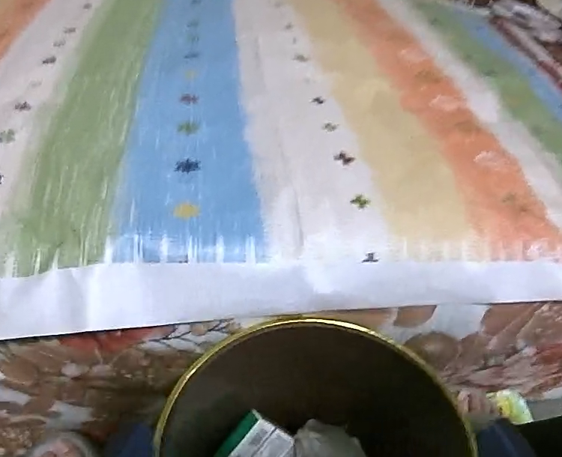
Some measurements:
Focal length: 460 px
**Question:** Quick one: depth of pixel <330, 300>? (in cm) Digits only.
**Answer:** 36.6

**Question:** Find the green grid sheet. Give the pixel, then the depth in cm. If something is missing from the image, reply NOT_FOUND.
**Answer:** NOT_FOUND

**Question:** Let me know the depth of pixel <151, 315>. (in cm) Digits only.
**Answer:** 32.9

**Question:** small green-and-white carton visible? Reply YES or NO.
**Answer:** YES

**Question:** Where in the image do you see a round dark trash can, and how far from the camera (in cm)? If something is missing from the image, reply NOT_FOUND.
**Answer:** <309, 360>, 40.4 cm

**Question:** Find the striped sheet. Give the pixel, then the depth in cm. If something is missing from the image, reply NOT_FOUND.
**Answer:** <189, 131>, 44.4 cm

